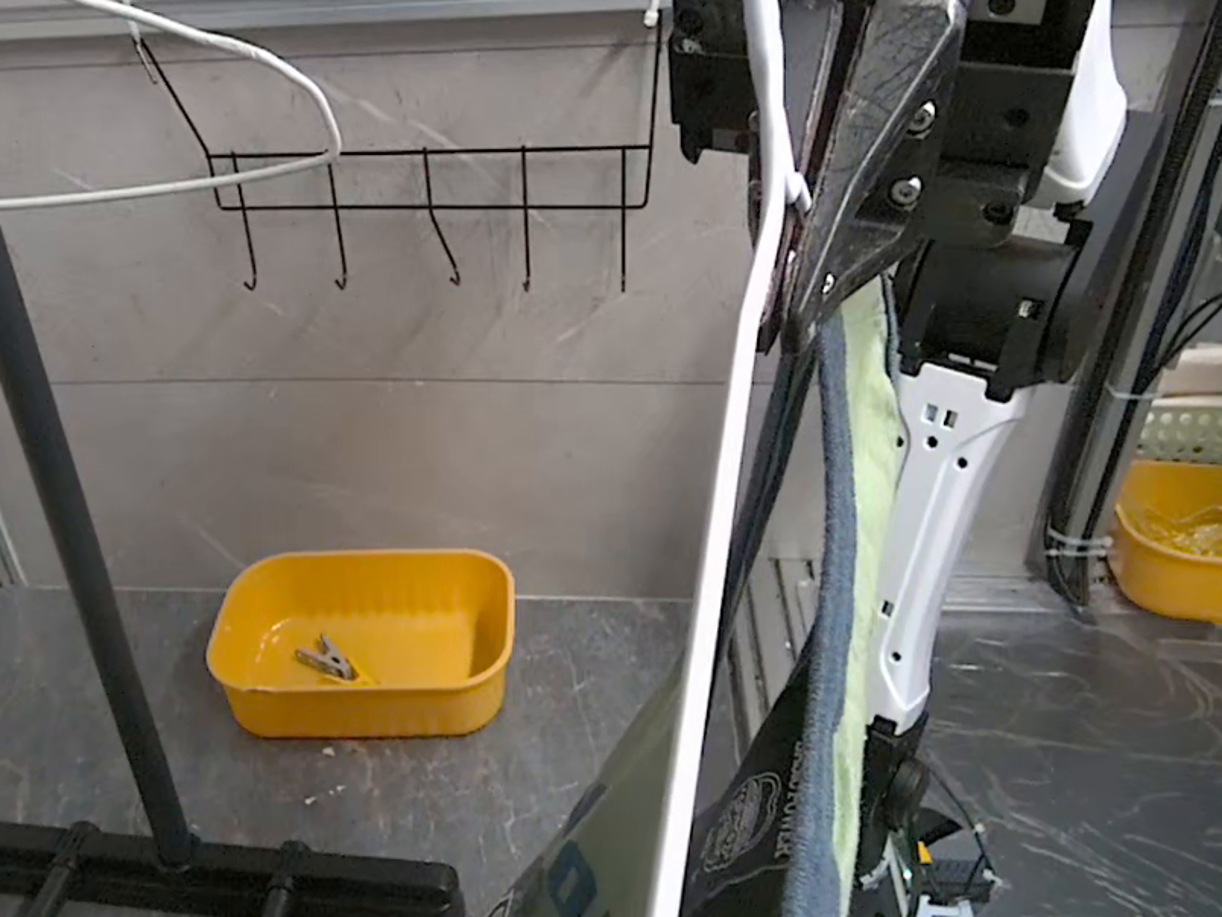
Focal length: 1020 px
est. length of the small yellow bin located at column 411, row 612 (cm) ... 26
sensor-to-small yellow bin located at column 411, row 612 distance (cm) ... 93
